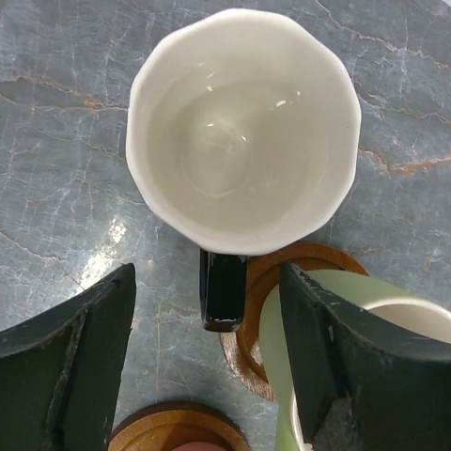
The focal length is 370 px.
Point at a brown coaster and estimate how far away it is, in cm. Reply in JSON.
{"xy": [163, 427], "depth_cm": 23.9}
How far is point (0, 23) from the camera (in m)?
0.221
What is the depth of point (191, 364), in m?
0.249
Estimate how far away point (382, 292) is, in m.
0.145
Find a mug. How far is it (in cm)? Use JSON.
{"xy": [244, 124], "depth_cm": 22.5}
